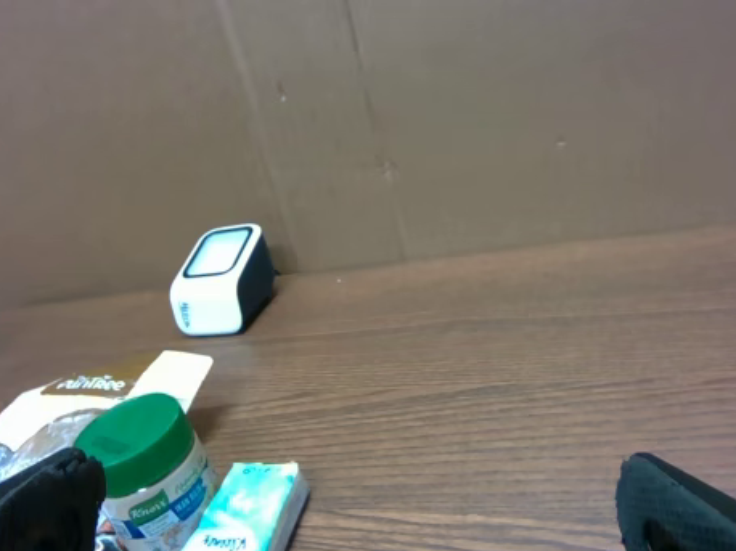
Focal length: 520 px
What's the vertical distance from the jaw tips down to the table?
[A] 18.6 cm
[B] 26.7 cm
A
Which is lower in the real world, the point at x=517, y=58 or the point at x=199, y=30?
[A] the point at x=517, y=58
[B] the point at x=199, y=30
A
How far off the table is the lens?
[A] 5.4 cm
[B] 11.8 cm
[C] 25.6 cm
C
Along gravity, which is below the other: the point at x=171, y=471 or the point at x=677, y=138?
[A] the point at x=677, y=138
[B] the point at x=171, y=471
B
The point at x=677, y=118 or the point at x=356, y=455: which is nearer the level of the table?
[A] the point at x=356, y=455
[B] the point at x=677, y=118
A
